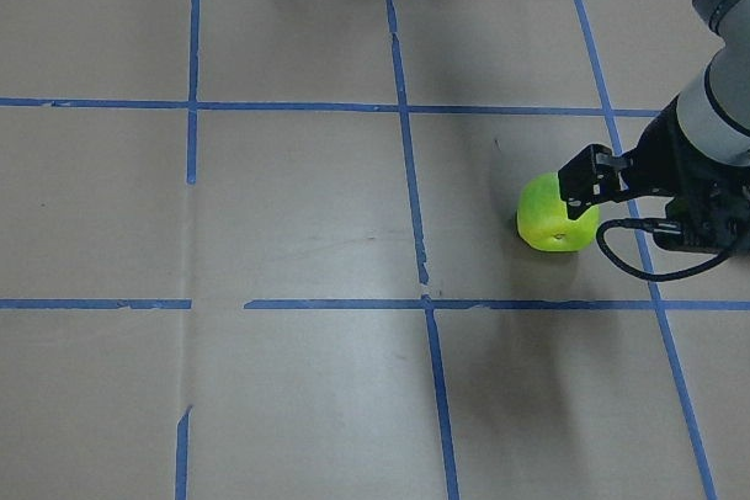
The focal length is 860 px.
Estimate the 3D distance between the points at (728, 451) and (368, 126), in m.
0.47
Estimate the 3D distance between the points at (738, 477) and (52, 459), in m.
0.63
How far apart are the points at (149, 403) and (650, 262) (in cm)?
53.5
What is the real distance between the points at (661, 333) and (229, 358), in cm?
43.4
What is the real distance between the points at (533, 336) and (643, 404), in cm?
11.7
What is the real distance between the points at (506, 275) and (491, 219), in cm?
6.3
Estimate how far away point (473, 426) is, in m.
0.80
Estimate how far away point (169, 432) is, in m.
0.79
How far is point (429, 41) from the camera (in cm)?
103.6
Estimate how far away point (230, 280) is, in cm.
86.5
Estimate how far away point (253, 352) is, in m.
0.83
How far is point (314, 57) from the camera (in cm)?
100.8
